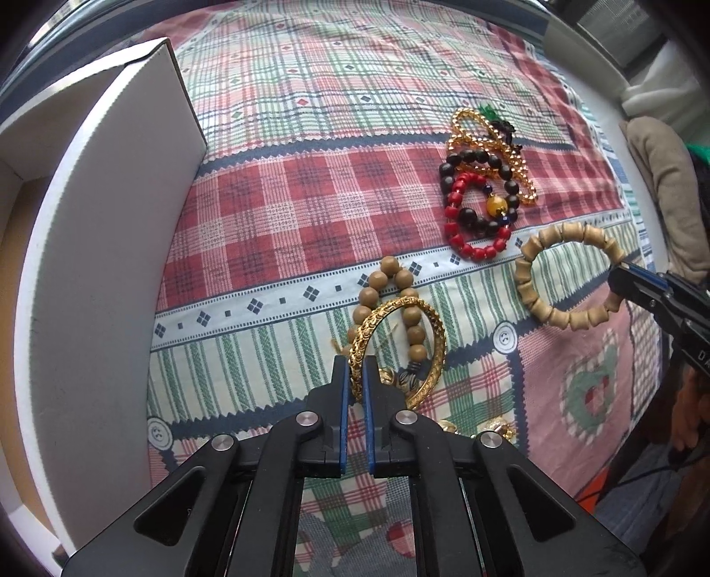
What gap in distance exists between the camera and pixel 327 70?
0.601 feet

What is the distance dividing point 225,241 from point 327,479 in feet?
0.509

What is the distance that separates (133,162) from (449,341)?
0.652 feet

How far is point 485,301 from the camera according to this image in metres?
0.170

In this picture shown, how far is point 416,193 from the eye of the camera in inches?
6.87

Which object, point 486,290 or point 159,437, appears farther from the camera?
point 486,290

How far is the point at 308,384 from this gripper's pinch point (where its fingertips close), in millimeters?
32

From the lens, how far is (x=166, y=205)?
0.413ft

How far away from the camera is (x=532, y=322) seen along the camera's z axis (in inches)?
6.86

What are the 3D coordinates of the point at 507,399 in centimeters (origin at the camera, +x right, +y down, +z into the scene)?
(10.9, 7.4, 16.1)

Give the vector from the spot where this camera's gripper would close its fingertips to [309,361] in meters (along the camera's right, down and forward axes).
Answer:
(-0.023, 0.002, 0.016)

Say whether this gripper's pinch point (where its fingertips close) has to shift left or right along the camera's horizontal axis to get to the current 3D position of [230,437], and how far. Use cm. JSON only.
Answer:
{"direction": "left", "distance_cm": 3.6}

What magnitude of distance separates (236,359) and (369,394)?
0.084m

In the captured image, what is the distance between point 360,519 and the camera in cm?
13.4

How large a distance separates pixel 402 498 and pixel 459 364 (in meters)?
0.098

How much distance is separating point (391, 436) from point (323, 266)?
0.105 meters

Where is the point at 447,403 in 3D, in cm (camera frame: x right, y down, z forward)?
(6.0, 6.9, 15.7)

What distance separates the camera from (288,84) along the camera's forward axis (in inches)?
6.83

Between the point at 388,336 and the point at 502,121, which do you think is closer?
the point at 388,336

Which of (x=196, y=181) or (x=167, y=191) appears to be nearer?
(x=167, y=191)

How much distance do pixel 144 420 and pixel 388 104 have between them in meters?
0.291

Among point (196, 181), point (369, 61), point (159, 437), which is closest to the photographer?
point (159, 437)

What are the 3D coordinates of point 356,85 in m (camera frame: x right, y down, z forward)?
(0.003, -0.178, 0.185)

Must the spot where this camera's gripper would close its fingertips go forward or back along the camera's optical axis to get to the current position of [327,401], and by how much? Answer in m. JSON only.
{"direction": "back", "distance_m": 0.041}

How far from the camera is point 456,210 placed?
16.3 centimetres

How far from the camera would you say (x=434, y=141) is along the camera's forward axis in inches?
7.35

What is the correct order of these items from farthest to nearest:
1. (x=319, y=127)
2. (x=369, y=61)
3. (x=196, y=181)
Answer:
(x=369, y=61) > (x=319, y=127) > (x=196, y=181)
